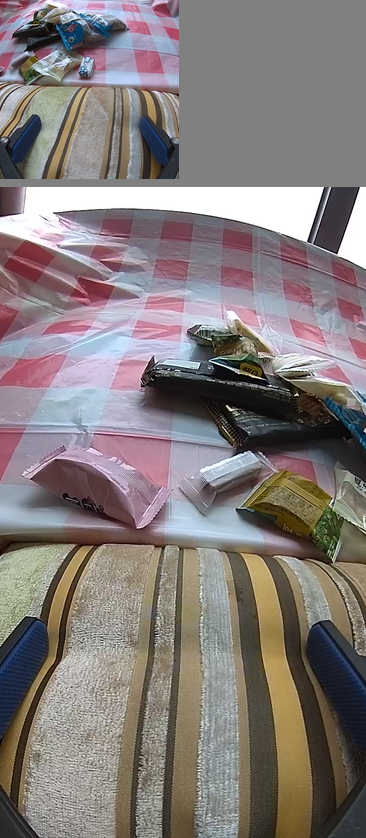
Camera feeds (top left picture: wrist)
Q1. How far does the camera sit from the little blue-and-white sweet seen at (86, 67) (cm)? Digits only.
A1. 18.3

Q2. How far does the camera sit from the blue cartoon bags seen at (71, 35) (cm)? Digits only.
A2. 19.5

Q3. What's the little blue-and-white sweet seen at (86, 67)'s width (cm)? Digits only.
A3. 2.3

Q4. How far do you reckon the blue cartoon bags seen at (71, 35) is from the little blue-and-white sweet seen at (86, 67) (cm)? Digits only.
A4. 6.8

